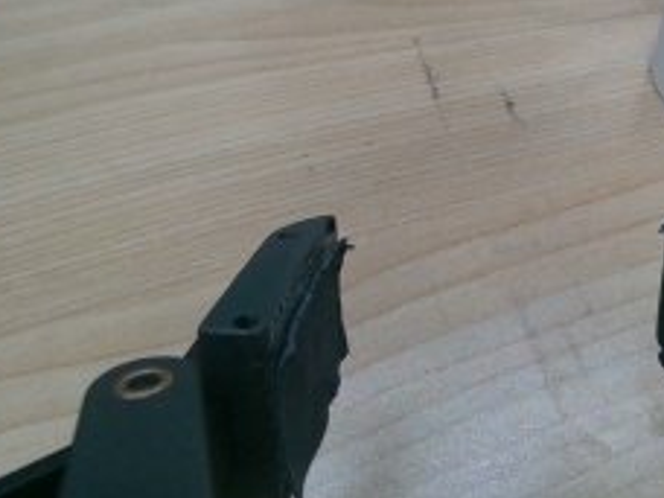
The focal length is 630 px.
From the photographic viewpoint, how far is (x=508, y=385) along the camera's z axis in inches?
5.71

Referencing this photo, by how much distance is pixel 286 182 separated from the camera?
187mm

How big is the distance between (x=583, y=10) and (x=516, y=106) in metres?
0.052

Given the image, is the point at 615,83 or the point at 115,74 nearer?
the point at 615,83

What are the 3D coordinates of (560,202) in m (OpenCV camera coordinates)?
(0.064, -0.013, 0.168)

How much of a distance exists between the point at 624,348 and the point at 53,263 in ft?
0.496

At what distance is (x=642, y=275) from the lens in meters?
0.153

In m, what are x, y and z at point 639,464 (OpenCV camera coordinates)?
(0.067, 0.047, 0.131)

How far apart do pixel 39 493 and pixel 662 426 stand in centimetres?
12.2

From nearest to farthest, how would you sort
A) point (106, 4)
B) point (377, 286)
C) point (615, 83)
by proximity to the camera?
point (377, 286) → point (615, 83) → point (106, 4)

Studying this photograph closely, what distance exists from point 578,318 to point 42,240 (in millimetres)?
147

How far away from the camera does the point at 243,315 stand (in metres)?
0.077

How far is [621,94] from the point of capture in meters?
0.184

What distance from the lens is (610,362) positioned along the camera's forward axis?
14.3cm

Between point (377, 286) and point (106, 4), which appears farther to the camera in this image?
point (106, 4)

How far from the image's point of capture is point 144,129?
20.6 centimetres

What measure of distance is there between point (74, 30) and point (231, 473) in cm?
20.4

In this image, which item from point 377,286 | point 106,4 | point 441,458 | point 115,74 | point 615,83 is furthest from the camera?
point 106,4

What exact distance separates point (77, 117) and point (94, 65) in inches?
0.93

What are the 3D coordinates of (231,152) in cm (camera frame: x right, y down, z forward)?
(-2.9, -2.9, 19.6)

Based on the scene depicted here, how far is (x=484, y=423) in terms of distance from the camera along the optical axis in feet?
0.465

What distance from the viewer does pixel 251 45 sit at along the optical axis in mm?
220

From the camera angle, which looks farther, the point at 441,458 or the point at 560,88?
the point at 560,88
